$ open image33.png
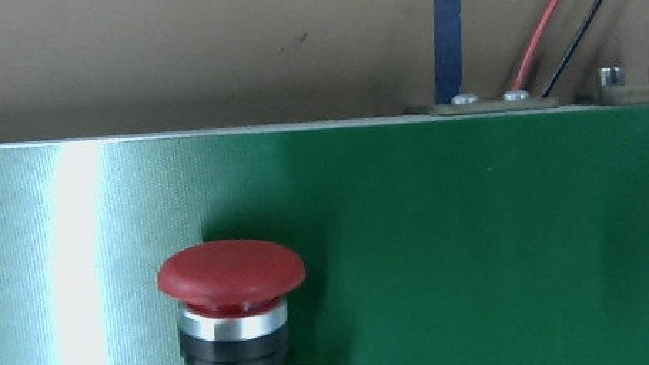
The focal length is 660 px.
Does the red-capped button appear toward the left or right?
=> Left.
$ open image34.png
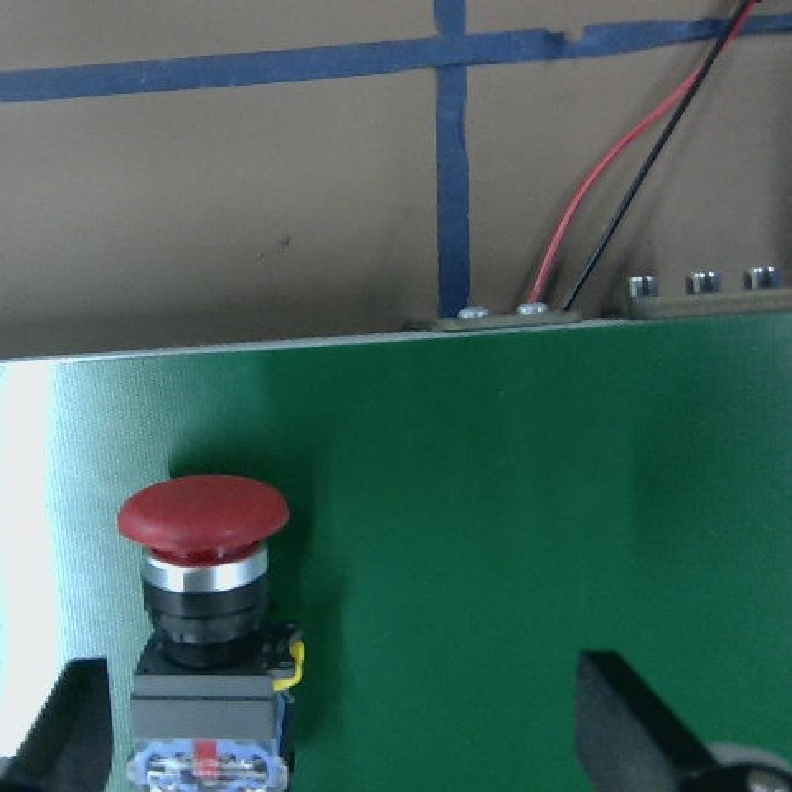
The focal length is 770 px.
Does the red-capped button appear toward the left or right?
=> Left.
